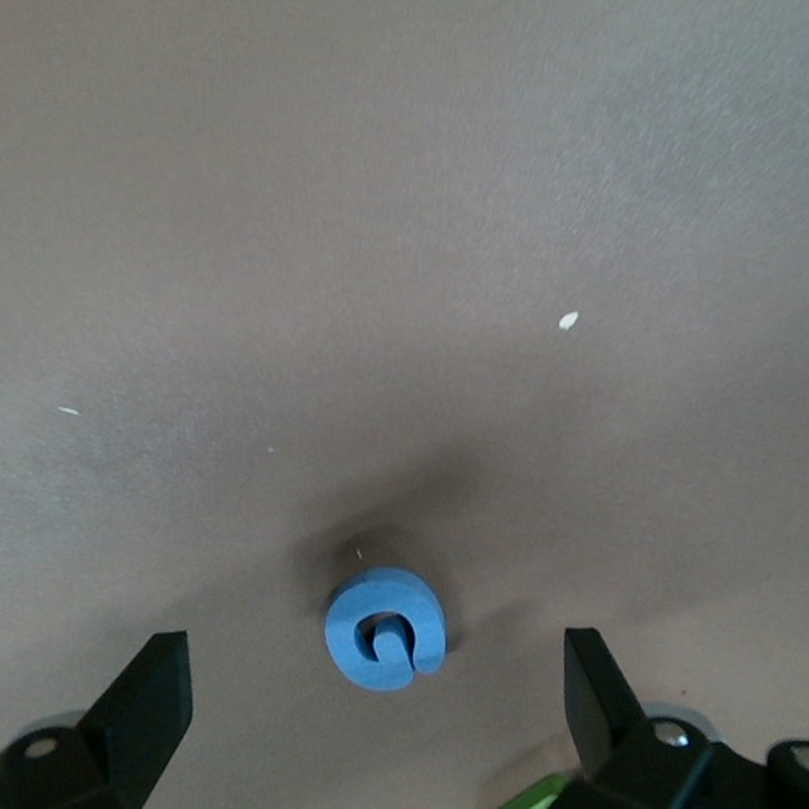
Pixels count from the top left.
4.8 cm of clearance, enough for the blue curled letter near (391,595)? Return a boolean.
True

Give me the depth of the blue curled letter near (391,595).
17.2 cm.

